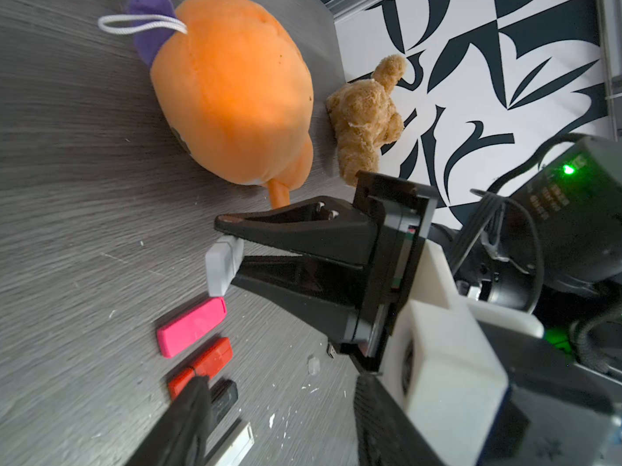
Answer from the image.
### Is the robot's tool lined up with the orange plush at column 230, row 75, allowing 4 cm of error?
Nope

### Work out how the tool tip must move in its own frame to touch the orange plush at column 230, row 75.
2.6 cm to the left, 8.5 cm up and 11.8 cm forward

